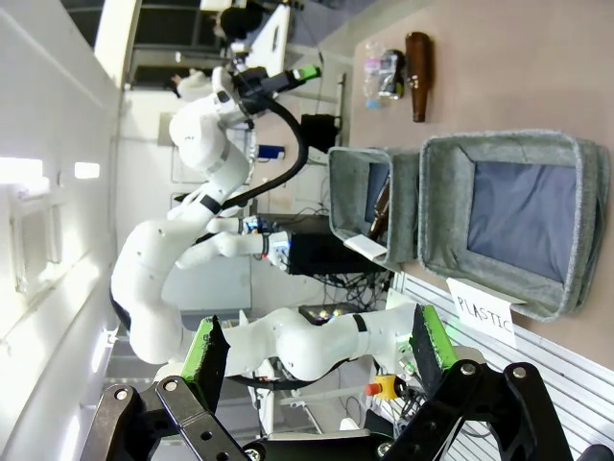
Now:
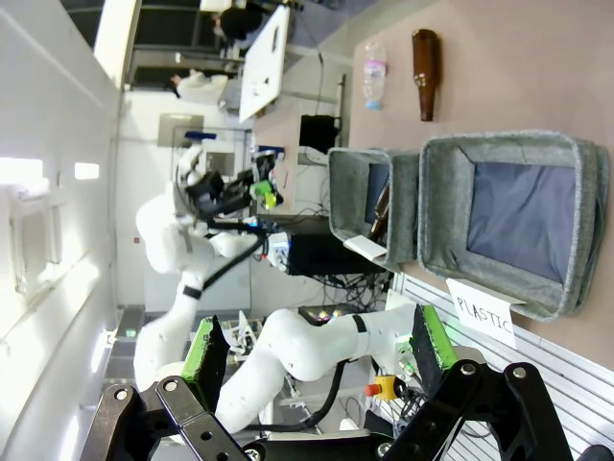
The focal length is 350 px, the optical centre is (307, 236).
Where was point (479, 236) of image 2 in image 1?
[479, 236]
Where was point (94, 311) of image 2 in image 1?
[95, 311]
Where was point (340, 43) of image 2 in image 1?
[340, 42]
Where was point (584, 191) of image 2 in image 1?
[585, 191]
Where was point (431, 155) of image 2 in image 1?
[431, 154]
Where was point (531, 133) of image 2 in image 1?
[531, 133]
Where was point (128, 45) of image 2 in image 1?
[128, 45]
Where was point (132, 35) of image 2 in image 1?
[132, 34]
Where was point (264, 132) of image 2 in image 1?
[264, 131]
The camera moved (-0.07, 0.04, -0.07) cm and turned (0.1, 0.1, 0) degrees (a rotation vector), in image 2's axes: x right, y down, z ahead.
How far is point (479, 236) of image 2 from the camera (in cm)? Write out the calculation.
Same point in image 1: (479, 236)
Lens distortion: too large to triangulate
Depth by eye ≈ 53.8 cm
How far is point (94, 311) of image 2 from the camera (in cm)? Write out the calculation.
Same point in image 1: (95, 311)
Lens distortion: too large to triangulate
Depth by eye ≈ 359.6 cm
